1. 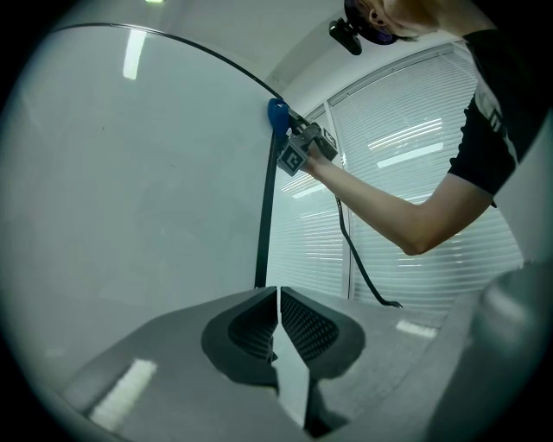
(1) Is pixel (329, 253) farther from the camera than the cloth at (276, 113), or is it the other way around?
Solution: Pixel (329, 253).
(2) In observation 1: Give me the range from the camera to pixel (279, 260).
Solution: ~83.8 centimeters.
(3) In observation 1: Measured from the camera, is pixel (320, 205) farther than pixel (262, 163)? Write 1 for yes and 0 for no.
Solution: 1
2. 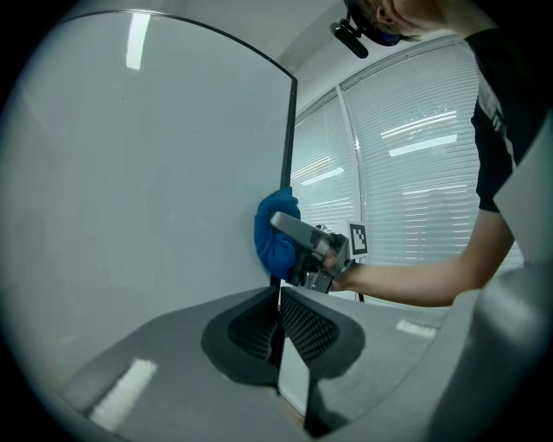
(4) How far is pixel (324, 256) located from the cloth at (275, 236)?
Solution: ~8.4 centimeters.
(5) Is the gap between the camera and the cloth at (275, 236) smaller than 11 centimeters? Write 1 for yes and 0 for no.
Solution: 0
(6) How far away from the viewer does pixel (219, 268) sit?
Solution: ~16.0 centimeters.
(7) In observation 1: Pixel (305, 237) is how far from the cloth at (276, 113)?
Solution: ~59.7 centimeters.
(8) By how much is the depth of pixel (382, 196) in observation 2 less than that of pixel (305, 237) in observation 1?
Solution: 26.4 centimeters.
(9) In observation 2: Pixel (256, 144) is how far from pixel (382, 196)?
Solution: ~53.1 centimeters.
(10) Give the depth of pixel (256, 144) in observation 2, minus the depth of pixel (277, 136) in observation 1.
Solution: -7.2 centimeters.
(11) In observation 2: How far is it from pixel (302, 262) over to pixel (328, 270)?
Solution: ~4.3 centimeters.
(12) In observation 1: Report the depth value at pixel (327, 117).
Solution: ~68.8 centimeters.
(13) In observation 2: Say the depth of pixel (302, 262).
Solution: ~20.5 centimeters.
